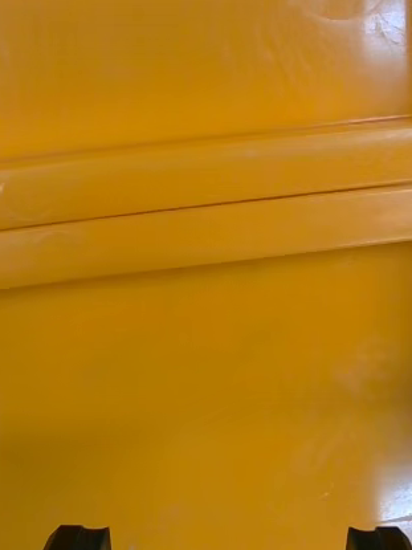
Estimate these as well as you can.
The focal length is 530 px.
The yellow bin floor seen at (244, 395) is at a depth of 0.217m.
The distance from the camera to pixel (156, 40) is 0.190m.
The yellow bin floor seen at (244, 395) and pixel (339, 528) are 0.081m apart.
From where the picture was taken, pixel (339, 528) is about 0.232m away.
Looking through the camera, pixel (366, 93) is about 0.197m away.
